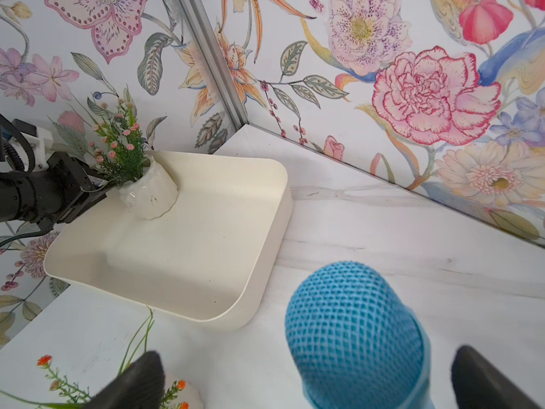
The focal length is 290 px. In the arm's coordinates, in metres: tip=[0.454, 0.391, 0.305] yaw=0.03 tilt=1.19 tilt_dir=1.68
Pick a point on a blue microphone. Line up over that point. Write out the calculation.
Blue microphone: at (355, 340)
Where the gripper would land: (304, 372)
Error right in the image ≈ 0.018 m
Error up in the image ≈ 0.005 m
Image right, in the arm's axes = (cos(yaw), sin(yaw)) = (cos(0.03), sin(0.03)) = (1.000, 0.030)
Image up, in the arm's axes = (-sin(yaw), cos(yaw)) = (-0.030, 1.000)
Move = error right · image right + error up · image up = 0.018 · (1.000, 0.030) + 0.005 · (-0.030, 1.000) = (0.018, 0.006) m
Goal = tip + move = (0.454, 0.391) + (0.018, 0.006) = (0.472, 0.397) m
Length of the move = √(0.018² + 0.006²) = 0.019 m
Lined up already (within 0.02 m)? 0.019 < 0.02, so yes
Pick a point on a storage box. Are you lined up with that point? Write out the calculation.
Storage box: at (190, 251)
Where the gripper would land: (304, 372)
Error right in the image ≈ -0.256 m
Error up in the image ≈ 0.248 m
Image right, in the arm's axes = (cos(yaw), sin(yaw)) = (cos(0.03), sin(0.03)) = (1.000, 0.030)
Image up, in the arm's axes = (-sin(yaw), cos(yaw)) = (-0.030, 1.000)
Move = error right · image right + error up · image up = -0.256 · (1.000, 0.030) + 0.248 · (-0.030, 1.000) = (-0.263, 0.240) m
Goal = tip + move = (0.454, 0.391) + (-0.263, 0.240) = (0.191, 0.631) m
Length of the move = √((-0.263)² + 0.240²) = 0.356 m
Lined up (within 0.02 m)? 0.356 ≥ 0.02, so no
